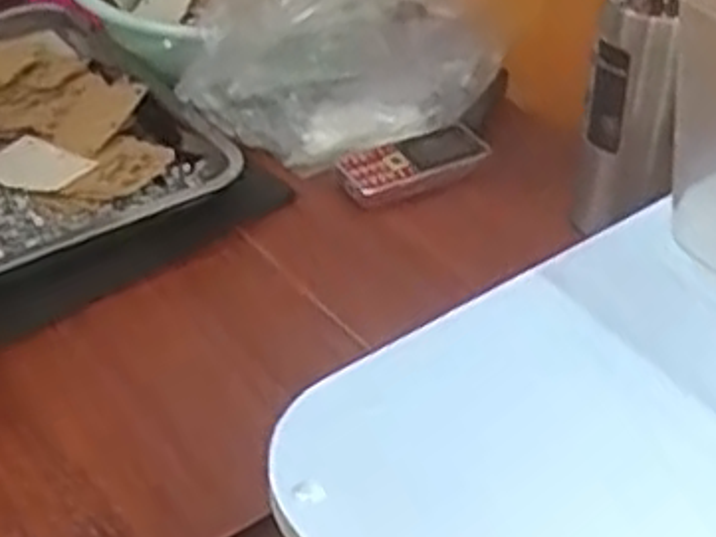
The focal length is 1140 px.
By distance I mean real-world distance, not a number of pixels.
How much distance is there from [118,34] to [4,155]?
155mm

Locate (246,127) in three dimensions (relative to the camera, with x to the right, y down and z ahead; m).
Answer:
(-0.090, -0.114, 0.925)

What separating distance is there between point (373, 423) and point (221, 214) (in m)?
0.406

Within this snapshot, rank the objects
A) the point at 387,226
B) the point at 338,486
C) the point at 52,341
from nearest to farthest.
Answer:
the point at 338,486, the point at 52,341, the point at 387,226

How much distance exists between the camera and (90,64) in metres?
1.015

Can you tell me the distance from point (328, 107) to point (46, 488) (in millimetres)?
431

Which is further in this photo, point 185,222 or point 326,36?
point 326,36

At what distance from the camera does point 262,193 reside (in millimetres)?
865

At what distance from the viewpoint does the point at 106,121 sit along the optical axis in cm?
92.6

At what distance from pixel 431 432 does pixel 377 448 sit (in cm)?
2.3

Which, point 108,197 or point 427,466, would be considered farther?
point 108,197

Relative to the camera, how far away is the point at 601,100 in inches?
30.91

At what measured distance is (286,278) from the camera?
2.706 ft

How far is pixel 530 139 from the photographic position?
3.151ft

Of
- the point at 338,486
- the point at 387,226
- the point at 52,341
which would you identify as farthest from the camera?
the point at 387,226

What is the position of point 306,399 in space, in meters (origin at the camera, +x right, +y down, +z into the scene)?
(-0.020, 0.052, 0.459)

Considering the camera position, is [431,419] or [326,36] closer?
[431,419]

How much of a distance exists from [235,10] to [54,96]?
6.93 inches

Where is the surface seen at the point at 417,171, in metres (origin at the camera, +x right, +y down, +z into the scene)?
(0.048, -0.078, 0.911)

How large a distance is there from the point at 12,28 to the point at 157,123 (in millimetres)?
175

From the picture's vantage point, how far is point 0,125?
37.53 inches

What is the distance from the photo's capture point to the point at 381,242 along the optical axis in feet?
2.927

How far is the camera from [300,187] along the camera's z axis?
2.918 feet
